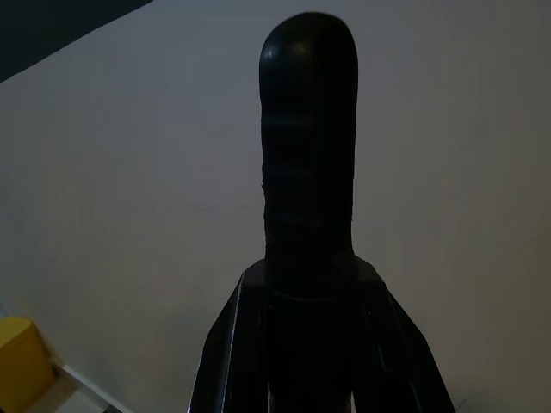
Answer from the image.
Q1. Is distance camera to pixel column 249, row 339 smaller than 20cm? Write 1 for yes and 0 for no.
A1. 1

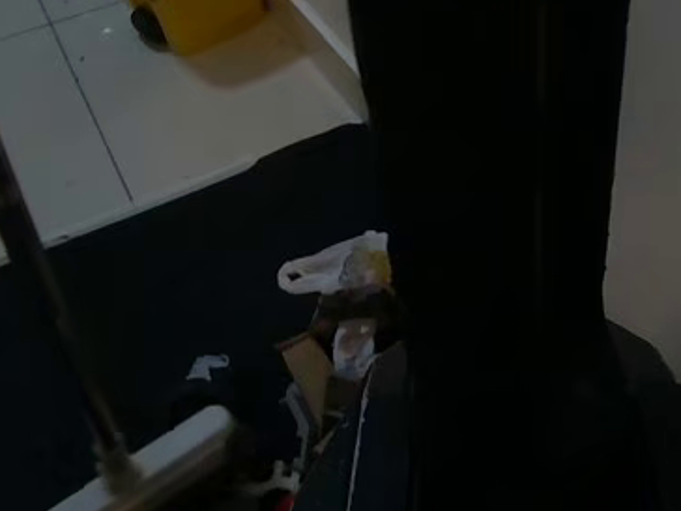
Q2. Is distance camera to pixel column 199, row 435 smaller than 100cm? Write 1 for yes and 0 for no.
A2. 1

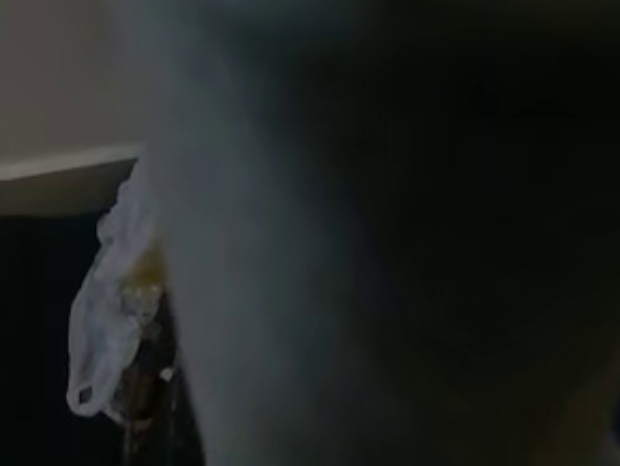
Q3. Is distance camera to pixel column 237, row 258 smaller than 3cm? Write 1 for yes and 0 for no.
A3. 0

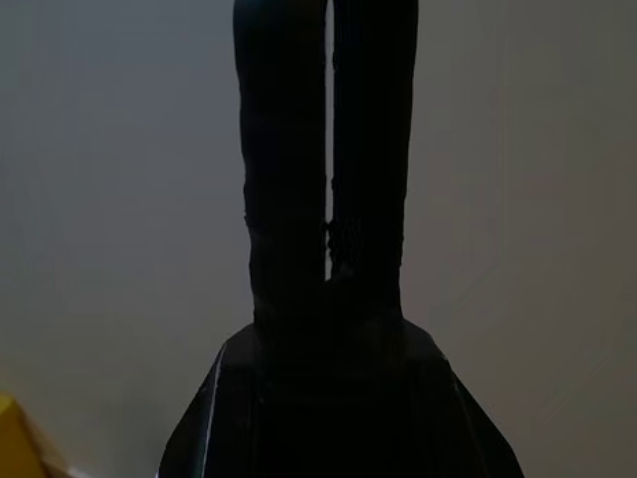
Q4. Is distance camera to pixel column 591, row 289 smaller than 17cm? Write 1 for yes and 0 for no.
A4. 0

